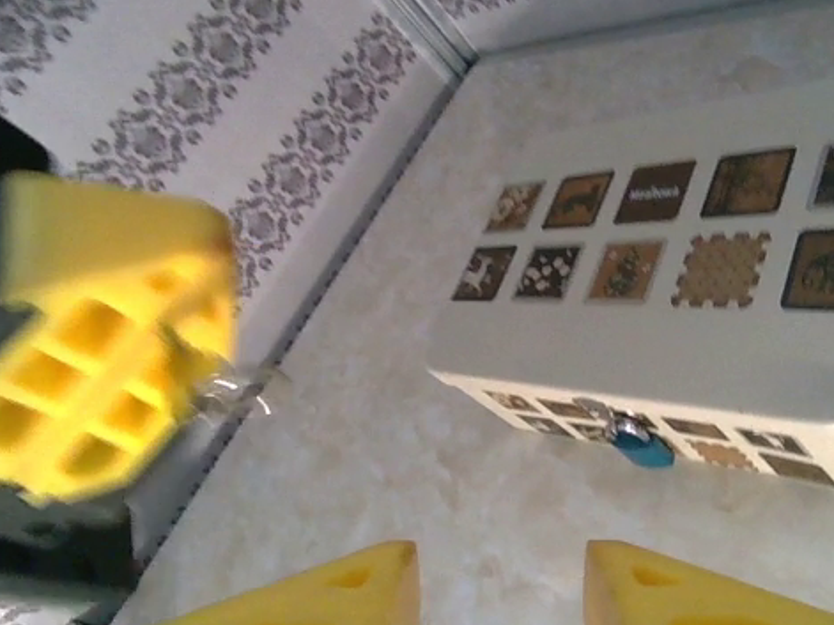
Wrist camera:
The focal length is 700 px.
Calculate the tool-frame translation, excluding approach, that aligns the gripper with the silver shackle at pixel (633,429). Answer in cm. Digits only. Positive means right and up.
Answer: [+6.7, -12.9]
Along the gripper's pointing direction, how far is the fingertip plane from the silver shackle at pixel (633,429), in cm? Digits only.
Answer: 21.5
